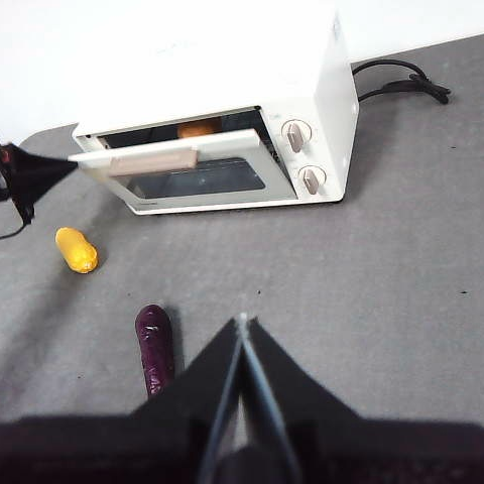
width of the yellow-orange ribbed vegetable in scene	1.8 in
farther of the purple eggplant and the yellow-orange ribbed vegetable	The yellow-orange ribbed vegetable
